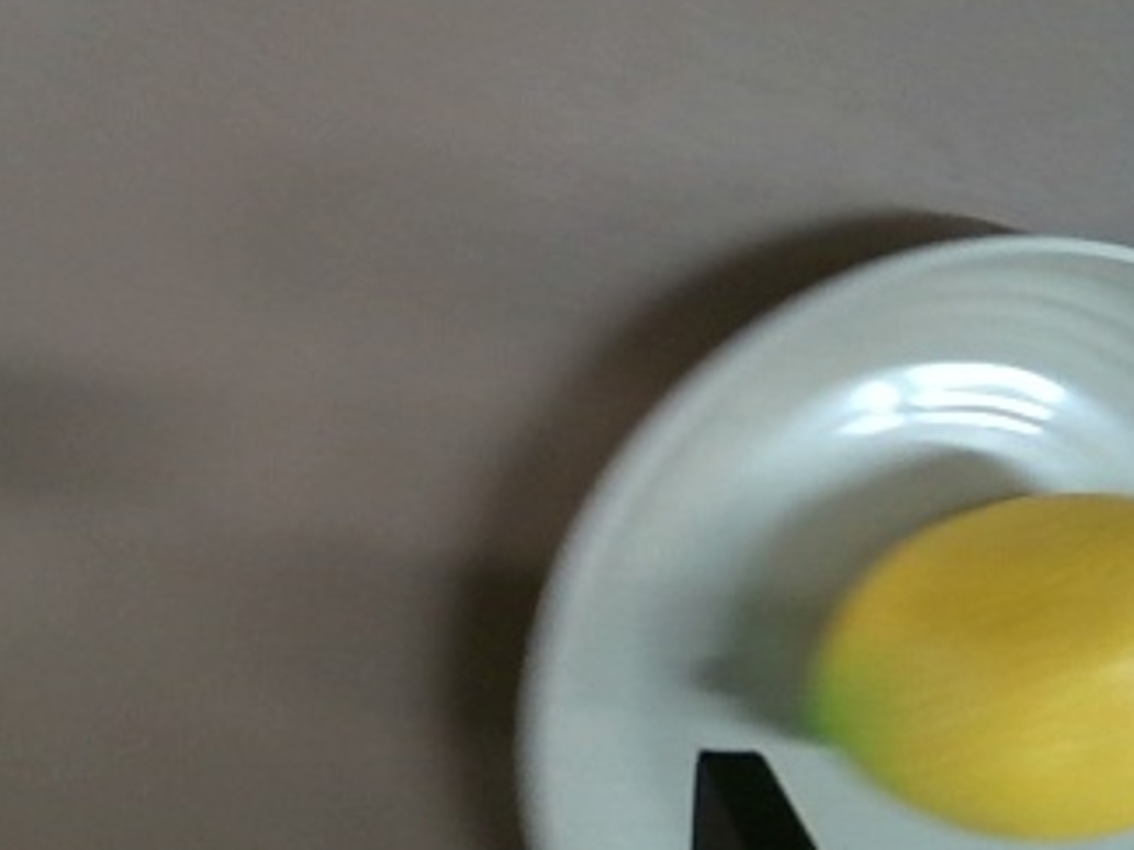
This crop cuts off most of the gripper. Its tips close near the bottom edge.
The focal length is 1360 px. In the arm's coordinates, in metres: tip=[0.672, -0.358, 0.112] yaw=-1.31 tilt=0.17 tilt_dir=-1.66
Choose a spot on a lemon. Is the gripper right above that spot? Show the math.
Lemon: at (1055, 659)
Going straight down, the gripper lands at: (243, 530)
Gap right in the image: about 0.136 m
Gap up in the image: about -0.011 m
Image right, in the arm's axes = (cos(yaw), sin(yaw)) = (cos(-1.31), sin(-1.31)) = (0.258, -0.966)
Image up, in the arm's axes = (-sin(yaw), cos(yaw)) = (0.966, 0.258)
Move = gap right * image right + gap up * image up = 0.136 * (0.258, -0.966) + (-0.011) * (0.966, 0.258) = (0.024, -0.134) m
Goal = tip + move = (0.672, -0.358) + (0.024, -0.134) = (0.696, -0.492) m
Length of the move = sqrt(0.024^2 + (-0.134)^2) = 0.136 m
Lined up (within 0.02 m)? 0.136 >= 0.02, so no
